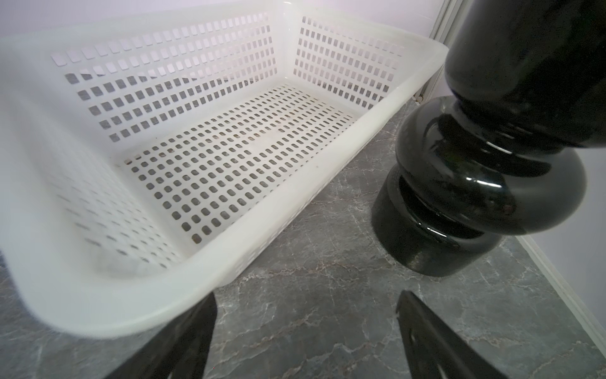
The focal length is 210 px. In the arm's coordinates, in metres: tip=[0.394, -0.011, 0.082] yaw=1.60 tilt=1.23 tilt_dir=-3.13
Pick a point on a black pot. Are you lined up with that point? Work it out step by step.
Black pot: at (475, 196)
Spot straight below the gripper: (300, 338)
Gap right in the image ≈ 0.089 m
Gap up in the image ≈ 0.046 m
Image right, in the arm's axes = (cos(yaw), sin(yaw)) = (cos(1.60), sin(1.60)) = (-0.029, 1.000)
Image up, in the arm's axes = (-sin(yaw), cos(yaw)) = (-1.000, -0.029)
Move = gap right × image right + gap up × image up = 0.089 × (-0.029, 1.000) + 0.046 × (-1.000, -0.029) = (-0.049, 0.088) m
Target = tip + move = (0.394, -0.011) + (-0.049, 0.088) = (0.345, 0.077) m
Distance to move = √((-0.049)² + 0.088²) = 0.101 m
Lined up (within 0.02 m)? 0.101 ≥ 0.02, so no
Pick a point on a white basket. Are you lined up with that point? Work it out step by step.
White basket: at (81, 295)
Spot straight below the gripper: (300, 338)
Gap right in the image ≈ -0.070 m
Gap up in the image ≈ -0.008 m, ignoring height (the point only appears above the landing spot because of the viewpoint)
Image right, in the arm's axes = (cos(yaw), sin(yaw)) = (cos(1.60), sin(1.60)) = (-0.029, 1.000)
Image up, in the arm's axes = (-sin(yaw), cos(yaw)) = (-1.000, -0.029)
Move = gap right × image right + gap up × image up = -0.070 × (-0.029, 1.000) + (-0.008) × (-1.000, -0.029) = (0.010, -0.070) m
Target = tip + move = (0.394, -0.011) + (0.010, -0.070) = (0.404, -0.081) m
Distance to move = √(0.010² + (-0.070)²) = 0.071 m
Lined up (within 0.02 m)? 0.071 ≥ 0.02, so no
